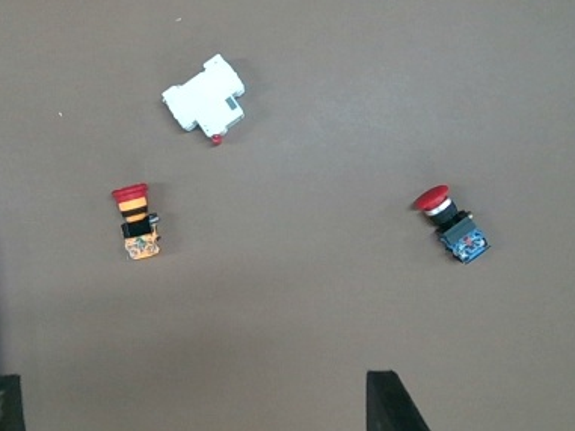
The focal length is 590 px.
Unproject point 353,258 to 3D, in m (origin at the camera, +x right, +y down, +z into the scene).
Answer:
(0.069, 0.045, 0.637)

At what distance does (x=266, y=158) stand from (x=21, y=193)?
0.897ft

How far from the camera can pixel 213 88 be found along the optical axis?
0.589 meters

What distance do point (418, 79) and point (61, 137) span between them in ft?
1.291

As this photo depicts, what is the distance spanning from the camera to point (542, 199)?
0.639 m

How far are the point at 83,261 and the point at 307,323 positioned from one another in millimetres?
252

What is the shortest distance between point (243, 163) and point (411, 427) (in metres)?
0.517

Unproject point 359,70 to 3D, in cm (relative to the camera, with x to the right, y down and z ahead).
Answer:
(7.7, -15.6, 62.5)

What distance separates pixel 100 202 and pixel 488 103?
430 millimetres

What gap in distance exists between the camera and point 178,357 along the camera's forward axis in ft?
2.091

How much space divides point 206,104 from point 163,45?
0.303 feet

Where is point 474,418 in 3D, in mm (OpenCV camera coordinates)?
(195, 212, 650)

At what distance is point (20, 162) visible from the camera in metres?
0.620

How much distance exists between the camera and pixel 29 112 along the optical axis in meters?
0.617

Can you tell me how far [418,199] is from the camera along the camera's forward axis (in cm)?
62.2

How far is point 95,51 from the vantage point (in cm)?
61.6

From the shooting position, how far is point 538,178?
63.7cm

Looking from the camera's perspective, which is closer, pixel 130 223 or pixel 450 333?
pixel 130 223

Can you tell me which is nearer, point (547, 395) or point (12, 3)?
point (12, 3)

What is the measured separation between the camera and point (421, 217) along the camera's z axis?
63.7 cm
